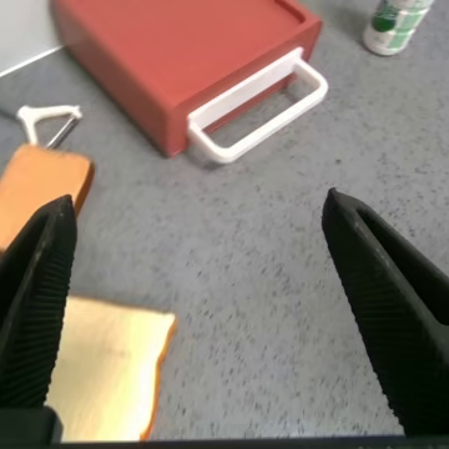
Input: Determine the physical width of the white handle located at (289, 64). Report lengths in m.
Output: 0.059
